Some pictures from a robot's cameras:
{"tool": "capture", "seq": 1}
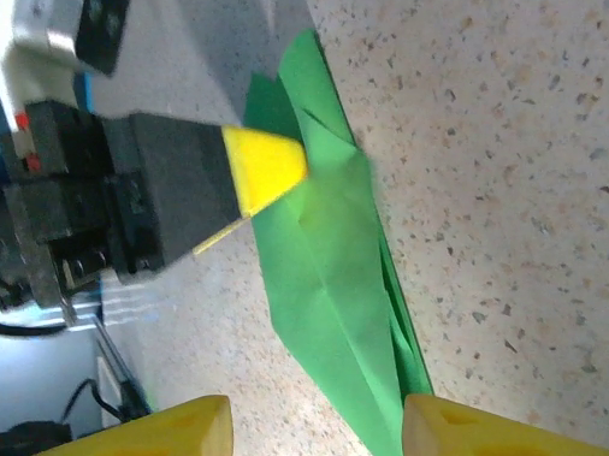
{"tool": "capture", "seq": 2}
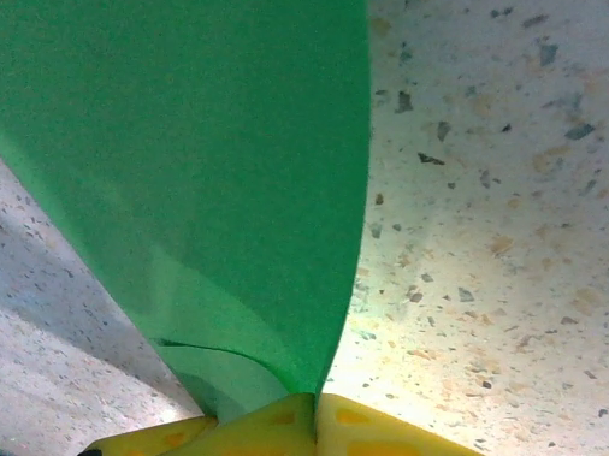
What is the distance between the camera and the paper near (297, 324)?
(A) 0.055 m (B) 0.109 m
B
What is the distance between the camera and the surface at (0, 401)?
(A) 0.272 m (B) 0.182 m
A
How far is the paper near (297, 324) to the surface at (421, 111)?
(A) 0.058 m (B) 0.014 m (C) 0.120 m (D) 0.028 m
A
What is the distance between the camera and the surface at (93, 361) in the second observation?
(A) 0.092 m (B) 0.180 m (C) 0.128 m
B
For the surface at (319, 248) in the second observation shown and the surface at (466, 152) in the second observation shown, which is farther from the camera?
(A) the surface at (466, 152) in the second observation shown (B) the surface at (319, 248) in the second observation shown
B
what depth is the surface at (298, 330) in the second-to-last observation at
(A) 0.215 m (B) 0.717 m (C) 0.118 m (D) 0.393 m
A
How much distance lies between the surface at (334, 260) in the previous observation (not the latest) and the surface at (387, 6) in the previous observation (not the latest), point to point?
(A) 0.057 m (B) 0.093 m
B
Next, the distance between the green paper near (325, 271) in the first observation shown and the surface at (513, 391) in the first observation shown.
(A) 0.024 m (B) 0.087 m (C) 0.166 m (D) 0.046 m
B
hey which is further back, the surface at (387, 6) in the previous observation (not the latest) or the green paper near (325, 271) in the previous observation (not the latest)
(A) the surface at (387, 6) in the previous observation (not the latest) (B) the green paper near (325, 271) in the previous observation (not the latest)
B
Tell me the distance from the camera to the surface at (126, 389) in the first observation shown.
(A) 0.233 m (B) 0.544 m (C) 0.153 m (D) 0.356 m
B
